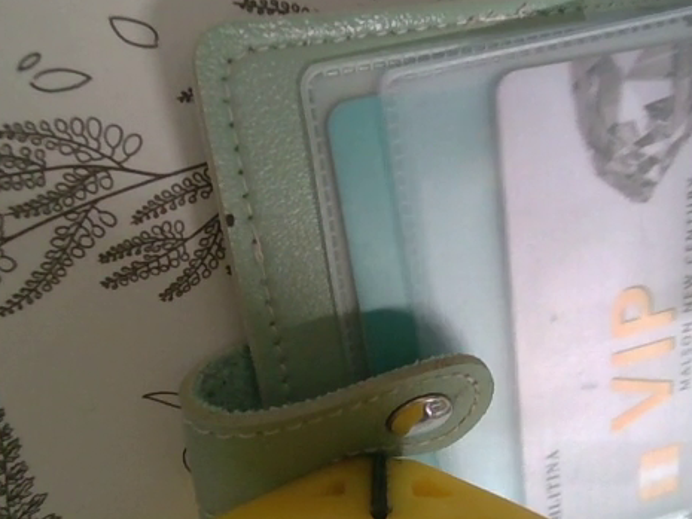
> From the camera, how far is the spot at pixel (91, 253)?
[1] 1.9 centimetres
[2] 3.7 centimetres
[3] 1.0 centimetres
[4] 7.4 centimetres
4
> What depth would a depth sensor at the camera report for the white VIP credit card seen at (630, 290)?
[1] 5.7 centimetres
[2] 14.8 centimetres
[3] 9.2 centimetres
3
> Estimate depth: the teal card seen at (359, 200).
[1] 4.1 centimetres
[2] 7.8 centimetres
2
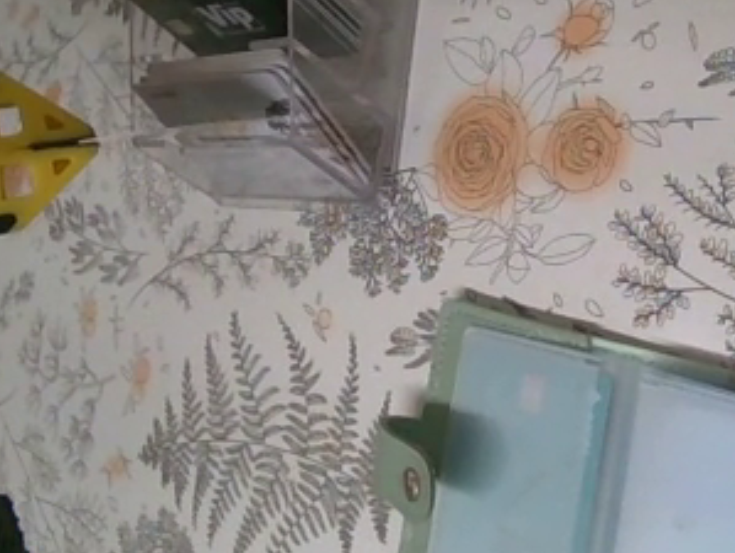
> From the camera, how far is the card holder seen at (674, 522)?
[1] 24.7 centimetres
[2] 36.6 centimetres
1
> What depth would a depth sensor at the camera report for the spot at pixel (591, 283)?
[1] 12.8 centimetres
[2] 5.9 centimetres
[3] 60.5 centimetres
[4] 27.9 centimetres
4
> Estimate depth: the spot at pixel (11, 401).
[1] 54.6 centimetres
[2] 79.7 centimetres
[3] 116.2 centimetres
1
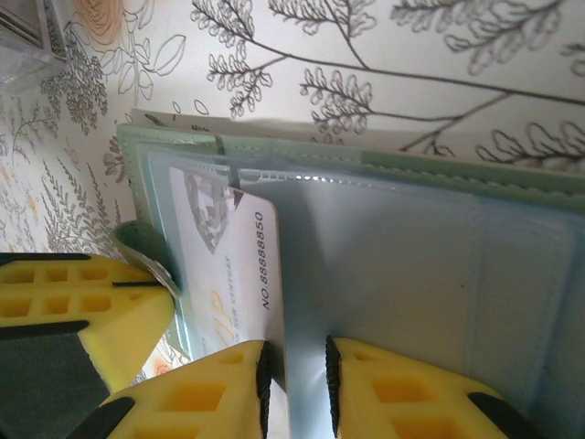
> From the camera, how far is the white VIP credit card seen at (232, 247)?
[1] 9.8 centimetres
[2] 15.7 centimetres
1
> What depth would a depth sensor at the camera report for the spot at pixel (440, 178)?
[1] 13.4 centimetres
[2] 6.6 centimetres
[3] 9.4 centimetres
2
> Estimate depth: the spot at pixel (378, 196).
[1] 27.4 centimetres
[2] 7.1 centimetres
[3] 13.9 centimetres
[4] 53.8 centimetres
2
